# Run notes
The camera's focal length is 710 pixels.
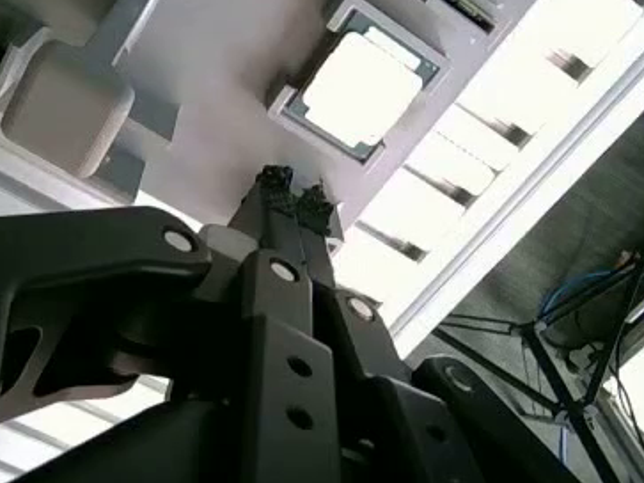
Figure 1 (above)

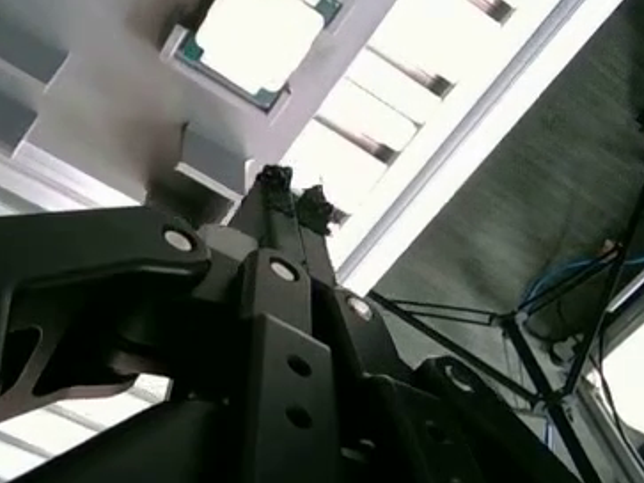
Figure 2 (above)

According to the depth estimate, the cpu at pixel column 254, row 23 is 28.9 centimetres from the camera.
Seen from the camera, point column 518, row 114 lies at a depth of 34.8 centimetres.
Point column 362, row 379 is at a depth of 10.7 centimetres.
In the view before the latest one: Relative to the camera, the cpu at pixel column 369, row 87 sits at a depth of 32.2 centimetres.
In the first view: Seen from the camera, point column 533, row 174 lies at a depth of 38.1 centimetres.
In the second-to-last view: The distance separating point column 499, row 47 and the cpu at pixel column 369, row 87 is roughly 6.7 centimetres.
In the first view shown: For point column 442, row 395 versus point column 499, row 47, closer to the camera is point column 442, row 395.
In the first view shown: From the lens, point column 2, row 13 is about 29.6 centimetres away.
